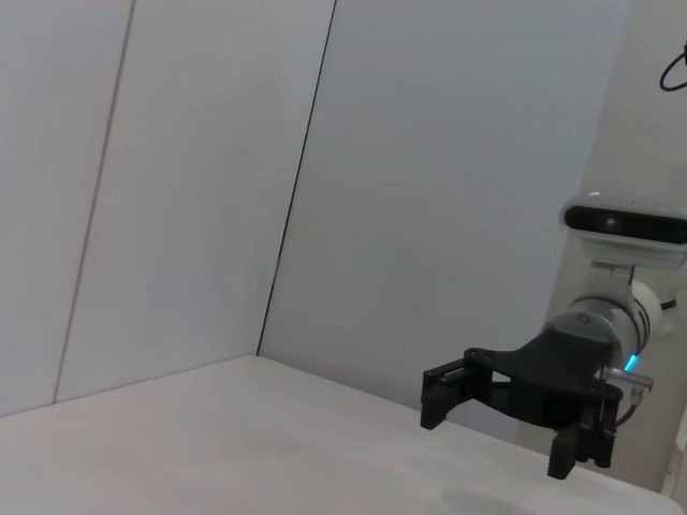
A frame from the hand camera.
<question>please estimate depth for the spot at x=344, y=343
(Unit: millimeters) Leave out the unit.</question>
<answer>947</answer>
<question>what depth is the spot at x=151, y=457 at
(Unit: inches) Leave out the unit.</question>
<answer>22.4</answer>
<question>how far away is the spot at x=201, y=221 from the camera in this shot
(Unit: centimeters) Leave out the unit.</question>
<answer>76.5</answer>
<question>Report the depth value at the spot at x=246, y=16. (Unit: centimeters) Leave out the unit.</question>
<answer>74.7</answer>
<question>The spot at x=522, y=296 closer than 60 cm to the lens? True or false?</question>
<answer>False.</answer>
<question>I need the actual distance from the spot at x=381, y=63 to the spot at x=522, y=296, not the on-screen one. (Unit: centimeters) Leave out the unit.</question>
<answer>37.4</answer>
